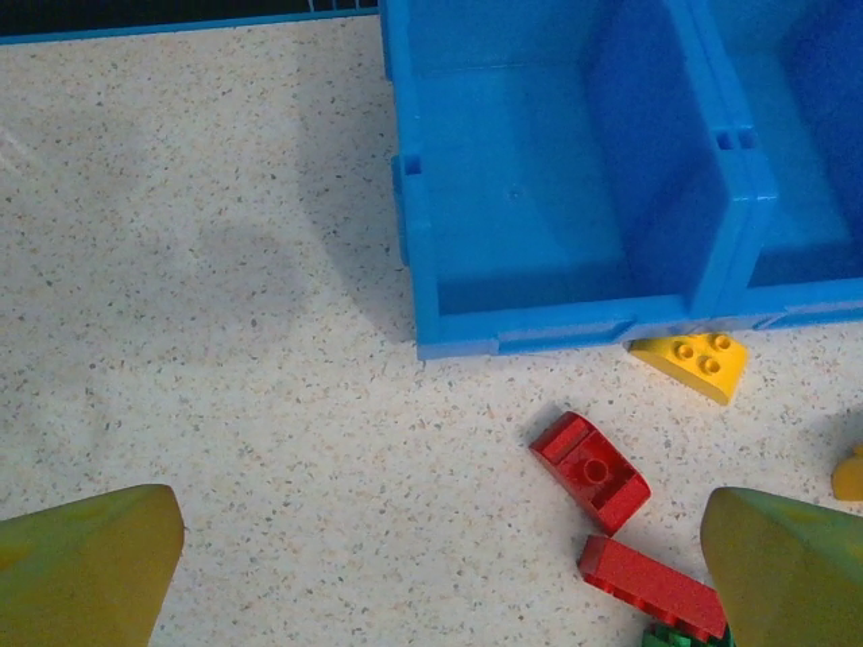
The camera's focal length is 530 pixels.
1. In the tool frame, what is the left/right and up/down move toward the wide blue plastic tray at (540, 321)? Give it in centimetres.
Right 5cm / down 5cm
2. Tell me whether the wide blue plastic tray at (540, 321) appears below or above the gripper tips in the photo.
Above
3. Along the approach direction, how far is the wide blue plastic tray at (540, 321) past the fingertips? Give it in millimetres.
Around 171mm
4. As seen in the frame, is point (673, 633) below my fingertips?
Yes
